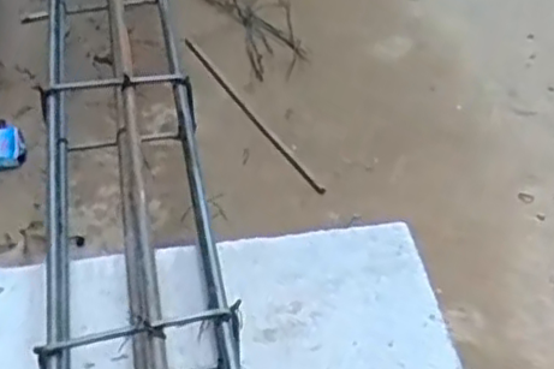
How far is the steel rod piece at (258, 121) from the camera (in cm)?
93.7
